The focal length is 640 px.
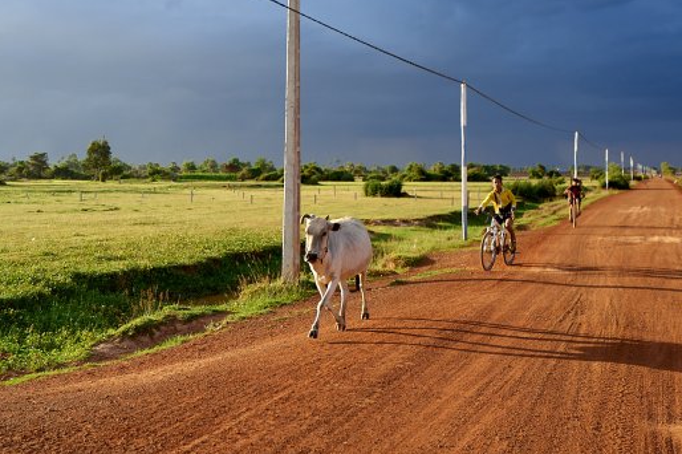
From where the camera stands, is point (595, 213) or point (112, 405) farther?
point (595, 213)

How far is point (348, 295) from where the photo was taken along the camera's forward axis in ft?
46.2

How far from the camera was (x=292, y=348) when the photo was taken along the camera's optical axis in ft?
32.5

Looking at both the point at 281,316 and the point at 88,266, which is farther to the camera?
the point at 88,266

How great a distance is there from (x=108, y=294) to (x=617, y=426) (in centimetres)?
1351

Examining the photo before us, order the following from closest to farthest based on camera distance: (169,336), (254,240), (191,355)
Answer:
(191,355), (169,336), (254,240)

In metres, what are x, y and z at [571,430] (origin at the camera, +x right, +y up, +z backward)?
(2.20, -1.97, -6.85)

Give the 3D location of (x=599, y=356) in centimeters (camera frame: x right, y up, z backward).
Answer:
(351, -176, -970)

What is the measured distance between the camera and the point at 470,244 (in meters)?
25.1

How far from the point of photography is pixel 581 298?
46.5 feet

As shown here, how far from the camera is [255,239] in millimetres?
27744

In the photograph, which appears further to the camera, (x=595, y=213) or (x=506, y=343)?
(x=595, y=213)

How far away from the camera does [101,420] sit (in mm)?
6778

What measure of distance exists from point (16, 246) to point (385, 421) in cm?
2062

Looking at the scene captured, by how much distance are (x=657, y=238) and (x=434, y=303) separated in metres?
17.8

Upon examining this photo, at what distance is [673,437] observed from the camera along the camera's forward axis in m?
6.87

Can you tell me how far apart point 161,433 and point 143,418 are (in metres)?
0.53

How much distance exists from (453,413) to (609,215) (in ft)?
122

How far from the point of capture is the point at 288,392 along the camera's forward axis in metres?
7.74

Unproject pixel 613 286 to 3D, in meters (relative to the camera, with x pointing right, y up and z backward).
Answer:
(6.09, -1.29, -15.82)

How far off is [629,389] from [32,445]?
667 centimetres

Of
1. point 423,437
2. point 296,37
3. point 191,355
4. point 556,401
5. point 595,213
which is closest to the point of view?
point 423,437

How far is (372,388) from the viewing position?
791 cm
